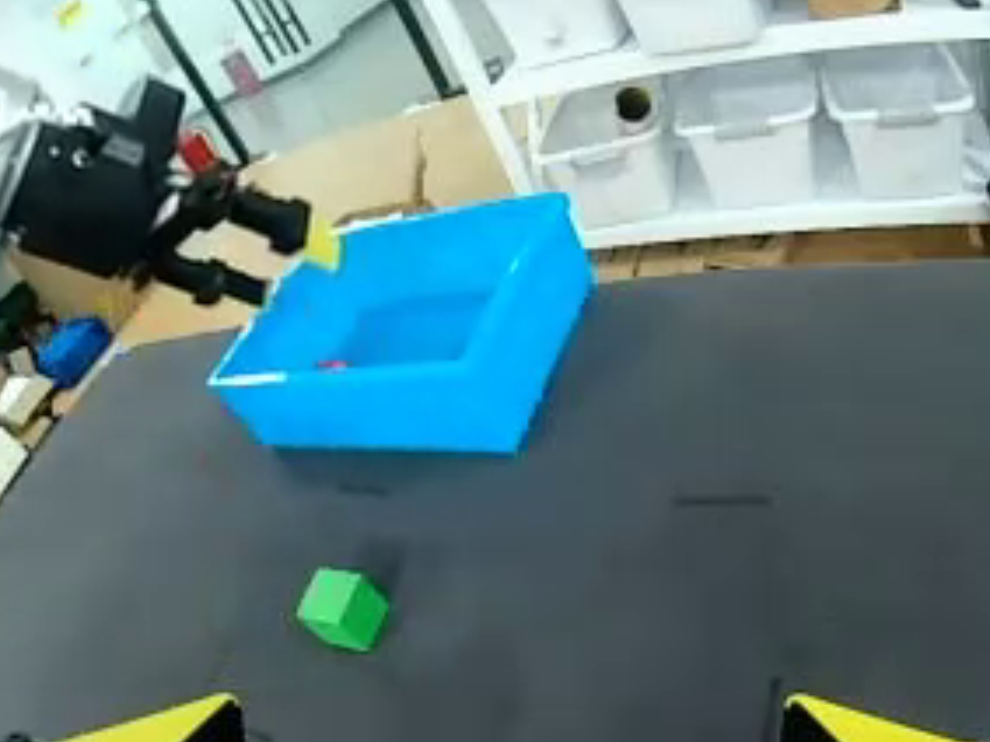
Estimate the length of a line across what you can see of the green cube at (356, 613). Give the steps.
Actual size ≈ 4.7 cm
Edge pixels: (306, 589), (388, 629)
Apparent size = √((388 − 306)² + (629 − 589)²) = 91 px
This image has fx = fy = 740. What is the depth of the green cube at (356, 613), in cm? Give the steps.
Distance from the camera = focal length × actual size / apparent size = 740 × 4.7 / 91 = 38.2 cm
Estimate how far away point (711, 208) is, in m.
1.534
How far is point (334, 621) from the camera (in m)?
0.345
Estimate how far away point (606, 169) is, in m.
1.534
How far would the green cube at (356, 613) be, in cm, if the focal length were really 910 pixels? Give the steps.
Distance from the camera = focal length × actual size / apparent size = 910 × 4.7 / 91 = 47.0 cm
